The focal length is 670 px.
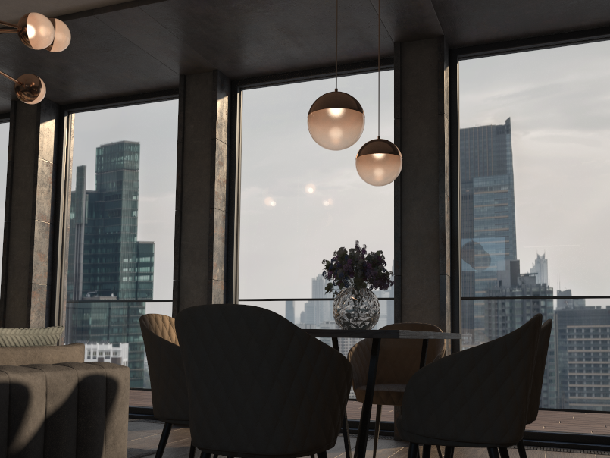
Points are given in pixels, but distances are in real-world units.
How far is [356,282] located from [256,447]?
114cm

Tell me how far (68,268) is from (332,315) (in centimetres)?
274

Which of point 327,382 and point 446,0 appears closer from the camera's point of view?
point 327,382

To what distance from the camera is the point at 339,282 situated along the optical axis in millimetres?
2968

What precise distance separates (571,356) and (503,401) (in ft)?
9.37

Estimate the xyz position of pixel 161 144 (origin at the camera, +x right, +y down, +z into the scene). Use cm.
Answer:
(-133, -78, 627)

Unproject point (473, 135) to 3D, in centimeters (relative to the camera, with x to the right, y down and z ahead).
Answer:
(130, -72, 524)

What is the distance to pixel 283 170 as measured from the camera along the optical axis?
19.0 feet

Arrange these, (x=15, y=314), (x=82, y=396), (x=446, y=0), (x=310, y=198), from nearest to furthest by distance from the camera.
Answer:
(x=82, y=396) < (x=446, y=0) < (x=310, y=198) < (x=15, y=314)

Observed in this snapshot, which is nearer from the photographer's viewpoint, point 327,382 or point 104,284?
point 327,382

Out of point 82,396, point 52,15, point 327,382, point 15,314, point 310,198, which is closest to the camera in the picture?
point 327,382

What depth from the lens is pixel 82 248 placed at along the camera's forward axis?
21.1 ft

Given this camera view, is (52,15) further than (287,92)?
No

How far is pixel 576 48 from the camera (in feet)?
16.6

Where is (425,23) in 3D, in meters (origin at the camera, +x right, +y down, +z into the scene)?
(0.87, -1.48, 4.97)

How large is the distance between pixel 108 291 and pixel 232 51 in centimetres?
249

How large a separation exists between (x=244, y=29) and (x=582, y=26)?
8.09ft

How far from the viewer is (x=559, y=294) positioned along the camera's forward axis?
4.84m

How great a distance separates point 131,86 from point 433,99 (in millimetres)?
2810

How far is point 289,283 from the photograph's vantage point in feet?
18.4

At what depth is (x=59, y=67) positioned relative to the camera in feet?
19.1

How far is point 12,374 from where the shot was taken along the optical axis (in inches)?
108

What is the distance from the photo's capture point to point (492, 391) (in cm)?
219
